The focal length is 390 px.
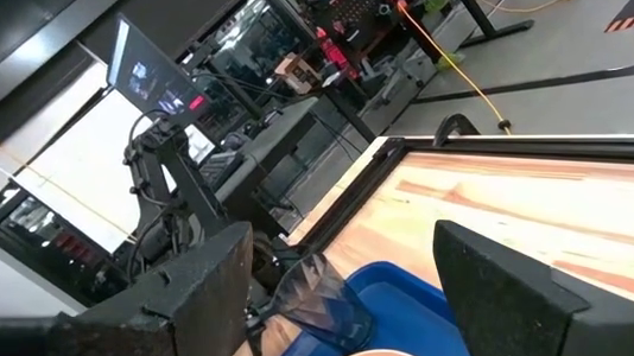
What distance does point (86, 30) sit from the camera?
293.0 cm

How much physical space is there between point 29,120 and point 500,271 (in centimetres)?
364.4

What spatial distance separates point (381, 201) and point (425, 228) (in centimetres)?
16.1

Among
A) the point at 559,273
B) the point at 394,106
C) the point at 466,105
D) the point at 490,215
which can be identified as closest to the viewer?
the point at 559,273

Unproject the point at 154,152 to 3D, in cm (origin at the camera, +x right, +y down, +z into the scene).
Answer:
(-28.3, -4.5, 66.4)

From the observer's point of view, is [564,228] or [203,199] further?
[203,199]

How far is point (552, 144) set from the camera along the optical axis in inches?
19.14

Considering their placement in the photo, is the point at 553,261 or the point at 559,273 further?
the point at 553,261

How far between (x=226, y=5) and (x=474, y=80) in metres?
2.146

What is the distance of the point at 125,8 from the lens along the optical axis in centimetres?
300.7

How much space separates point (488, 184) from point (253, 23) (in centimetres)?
330.3

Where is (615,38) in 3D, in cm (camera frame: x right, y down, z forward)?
(158.8, -74.3, 202.1)

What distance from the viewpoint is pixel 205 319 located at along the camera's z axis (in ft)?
0.231

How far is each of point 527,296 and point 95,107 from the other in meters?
3.303

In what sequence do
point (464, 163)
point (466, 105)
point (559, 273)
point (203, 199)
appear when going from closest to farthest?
point (559, 273) < point (464, 163) < point (203, 199) < point (466, 105)

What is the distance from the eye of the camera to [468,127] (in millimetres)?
676

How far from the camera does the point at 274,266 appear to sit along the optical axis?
73.0cm

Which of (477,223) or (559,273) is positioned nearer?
(559,273)

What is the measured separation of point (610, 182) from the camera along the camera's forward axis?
40.8 centimetres

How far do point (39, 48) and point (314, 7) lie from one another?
213.8 cm

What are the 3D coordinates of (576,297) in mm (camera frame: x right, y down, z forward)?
(44, 20, 65)

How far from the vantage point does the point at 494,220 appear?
487 millimetres

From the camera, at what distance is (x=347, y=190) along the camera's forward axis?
82.1 centimetres
